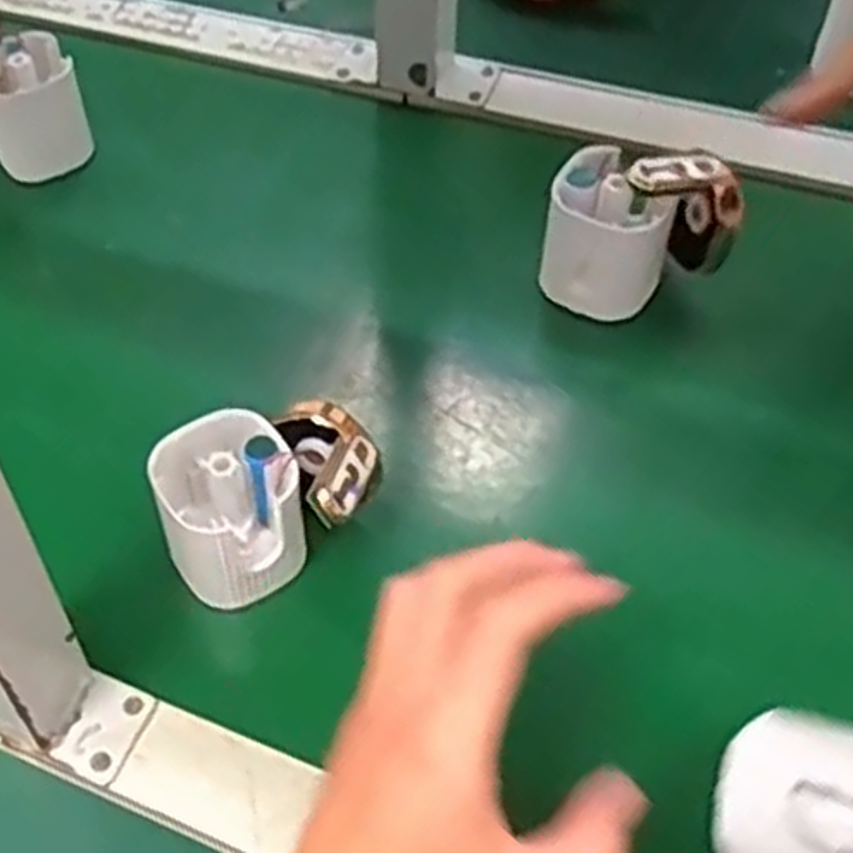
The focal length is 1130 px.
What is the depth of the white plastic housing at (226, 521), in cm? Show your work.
Opposite edges: (206, 414), (260, 600)
True size ≈ 8.1 cm
Size in the image = √((260 - 206)² + (600 - 414)²) = 194 px
Depth = focal length × true size / size in the image = 1130 × 8.1 / 194 = 47.2 cm
